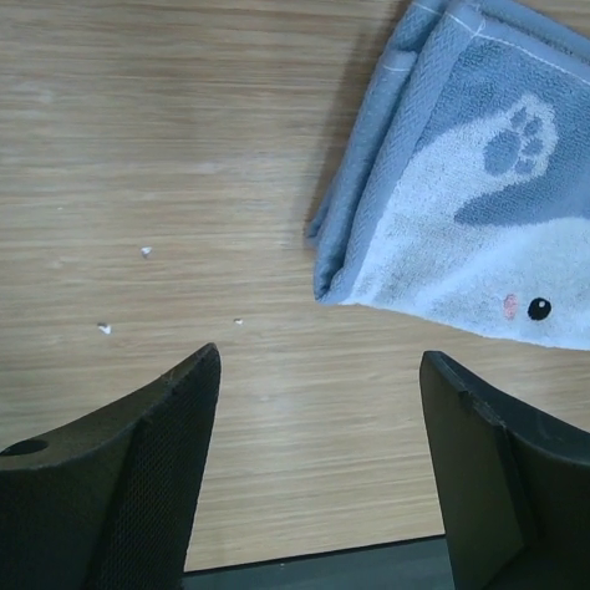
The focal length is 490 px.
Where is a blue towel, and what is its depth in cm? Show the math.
Location: (530, 188)
Edges: (502, 338), (565, 28)
Size in pixels = sqrt((565 - 502)**2 + (338 - 28)**2) = 316 px
Real size ~ 15.1 cm
Distance = focal length * real size / size in pixels = 490 * 15.1 / 316 = 23.4 cm
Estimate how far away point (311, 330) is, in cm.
27.0
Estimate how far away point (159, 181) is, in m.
0.205
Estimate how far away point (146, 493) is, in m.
0.085
